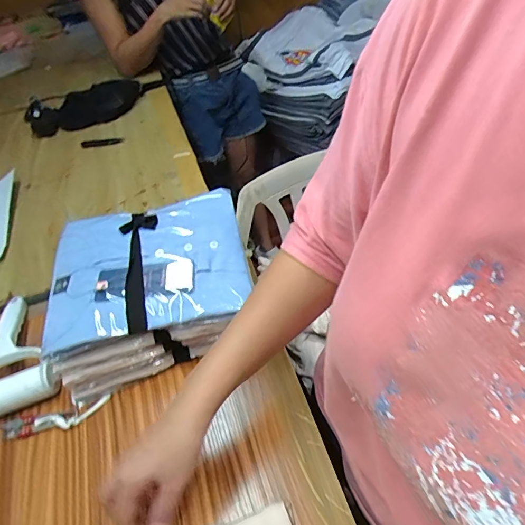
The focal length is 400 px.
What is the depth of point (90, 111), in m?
0.951
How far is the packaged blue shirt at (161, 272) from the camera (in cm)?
51.6
